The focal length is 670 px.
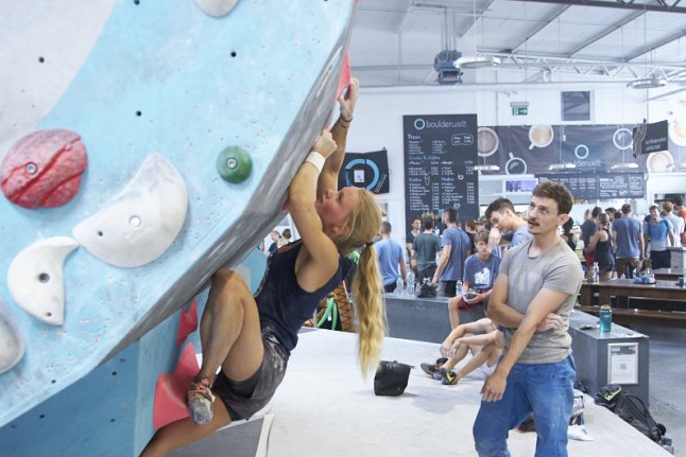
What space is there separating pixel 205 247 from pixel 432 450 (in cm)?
333

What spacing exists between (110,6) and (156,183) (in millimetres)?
436

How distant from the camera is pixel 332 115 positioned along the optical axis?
2455 millimetres

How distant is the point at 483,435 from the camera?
136 inches

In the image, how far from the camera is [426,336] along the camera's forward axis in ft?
27.0

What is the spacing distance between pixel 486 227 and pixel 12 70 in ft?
22.3

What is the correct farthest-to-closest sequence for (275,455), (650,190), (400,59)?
1. (650,190)
2. (400,59)
3. (275,455)

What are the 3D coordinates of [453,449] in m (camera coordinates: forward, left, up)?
(4.43, -0.74, -1.48)

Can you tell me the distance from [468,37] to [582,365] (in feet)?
37.5

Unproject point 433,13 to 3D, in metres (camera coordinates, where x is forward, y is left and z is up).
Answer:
(13.81, -1.83, 4.36)

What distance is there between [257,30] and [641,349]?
4755 millimetres

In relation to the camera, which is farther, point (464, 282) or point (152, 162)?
point (464, 282)

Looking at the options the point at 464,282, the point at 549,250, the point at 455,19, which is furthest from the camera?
the point at 455,19

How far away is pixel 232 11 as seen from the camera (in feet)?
5.30

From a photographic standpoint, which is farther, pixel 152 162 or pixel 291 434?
pixel 291 434

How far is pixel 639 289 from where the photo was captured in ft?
28.9

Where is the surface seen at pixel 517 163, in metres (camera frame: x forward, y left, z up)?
(17.40, -4.48, 1.65)

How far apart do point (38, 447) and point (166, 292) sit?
67cm

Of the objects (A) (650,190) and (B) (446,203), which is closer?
(B) (446,203)

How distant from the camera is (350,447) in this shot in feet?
14.8

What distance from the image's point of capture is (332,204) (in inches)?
95.5

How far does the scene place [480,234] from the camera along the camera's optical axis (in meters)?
7.36

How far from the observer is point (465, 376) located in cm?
632
